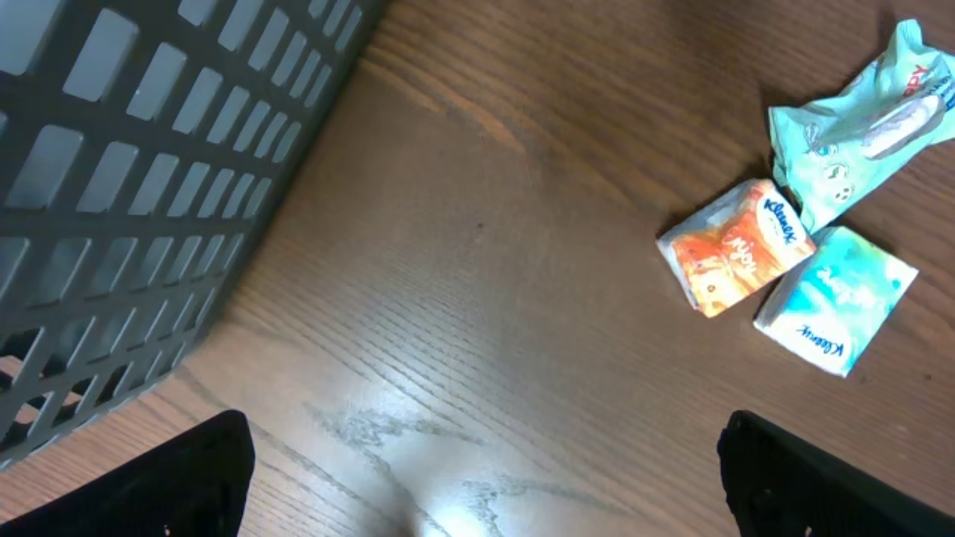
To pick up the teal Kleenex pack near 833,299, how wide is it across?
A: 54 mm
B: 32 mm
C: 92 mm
A: 54 mm
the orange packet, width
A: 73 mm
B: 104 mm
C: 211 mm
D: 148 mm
A: 73 mm
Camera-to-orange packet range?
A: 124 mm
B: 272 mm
B: 272 mm
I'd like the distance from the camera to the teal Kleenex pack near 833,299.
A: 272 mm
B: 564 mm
A: 272 mm
